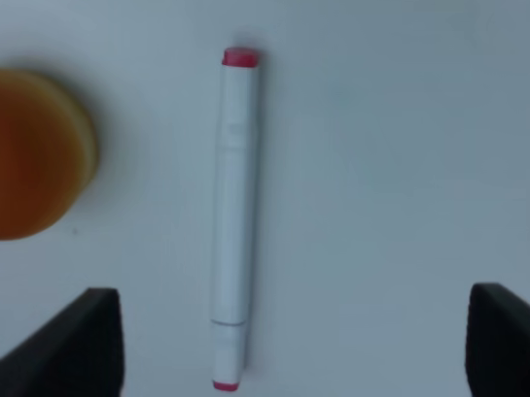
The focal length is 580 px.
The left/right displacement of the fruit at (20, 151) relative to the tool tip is 0.09 m left.
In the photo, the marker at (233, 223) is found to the left of the gripper.
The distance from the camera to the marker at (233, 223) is 0.24 m.
